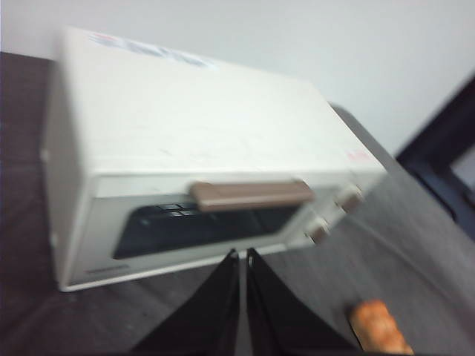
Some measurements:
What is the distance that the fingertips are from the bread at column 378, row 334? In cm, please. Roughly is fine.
43 centimeters.
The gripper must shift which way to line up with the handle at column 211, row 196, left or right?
Left.
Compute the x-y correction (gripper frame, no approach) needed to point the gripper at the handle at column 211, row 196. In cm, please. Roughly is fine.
Left: 3 centimeters, down: 4 centimeters.
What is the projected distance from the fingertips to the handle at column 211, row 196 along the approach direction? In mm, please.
149 millimeters.
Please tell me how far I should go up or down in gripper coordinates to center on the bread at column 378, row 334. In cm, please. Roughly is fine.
Down: 29 centimeters.
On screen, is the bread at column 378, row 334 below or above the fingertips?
Below.
